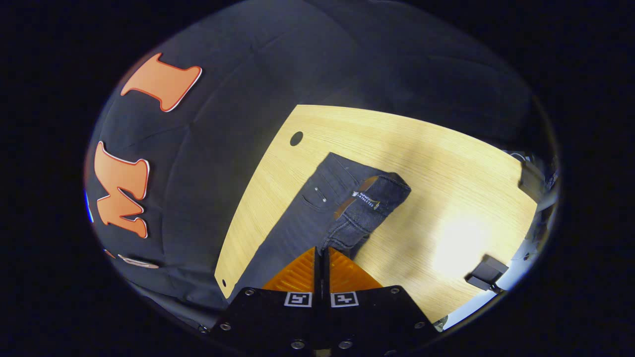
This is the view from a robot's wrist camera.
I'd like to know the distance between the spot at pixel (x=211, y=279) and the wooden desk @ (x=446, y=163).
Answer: My estimate is 1.162m.
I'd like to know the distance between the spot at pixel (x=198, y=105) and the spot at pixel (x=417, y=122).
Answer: roughly 0.557m
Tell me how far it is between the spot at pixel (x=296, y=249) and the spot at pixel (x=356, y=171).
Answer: My estimate is 0.239m.
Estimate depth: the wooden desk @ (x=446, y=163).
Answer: Its depth is about 0.195m.
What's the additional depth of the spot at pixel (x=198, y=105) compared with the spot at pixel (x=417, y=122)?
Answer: Around 0.060m deeper.
